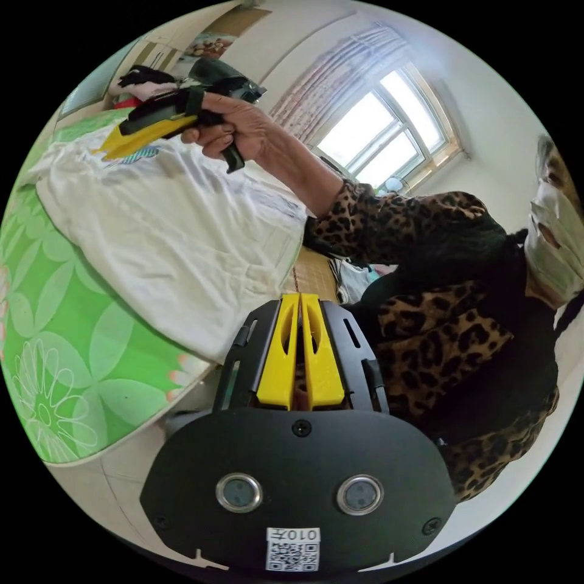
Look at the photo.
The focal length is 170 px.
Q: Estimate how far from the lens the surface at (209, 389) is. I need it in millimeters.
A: ~118 millimeters
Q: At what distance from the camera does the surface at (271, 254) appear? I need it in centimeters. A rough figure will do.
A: ~23 centimeters
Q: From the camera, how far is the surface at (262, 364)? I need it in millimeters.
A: ~73 millimeters
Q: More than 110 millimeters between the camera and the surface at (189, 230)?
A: yep
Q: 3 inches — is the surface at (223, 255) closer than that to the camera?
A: nope
